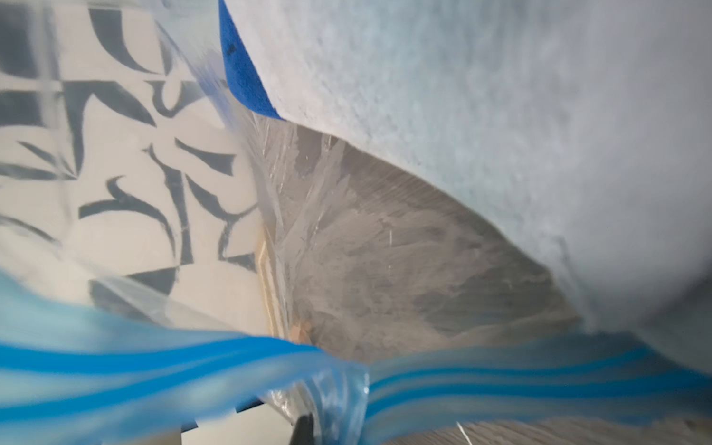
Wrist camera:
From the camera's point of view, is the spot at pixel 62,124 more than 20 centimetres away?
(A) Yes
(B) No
A
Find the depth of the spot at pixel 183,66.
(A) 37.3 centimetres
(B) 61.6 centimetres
B
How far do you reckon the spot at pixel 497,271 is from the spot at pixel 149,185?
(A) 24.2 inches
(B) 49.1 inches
A
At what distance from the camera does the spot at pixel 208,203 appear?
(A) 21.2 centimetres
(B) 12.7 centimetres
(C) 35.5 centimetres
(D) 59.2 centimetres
D
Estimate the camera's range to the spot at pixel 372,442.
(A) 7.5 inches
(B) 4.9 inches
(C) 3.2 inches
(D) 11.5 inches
C
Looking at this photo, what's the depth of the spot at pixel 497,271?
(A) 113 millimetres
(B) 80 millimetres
A
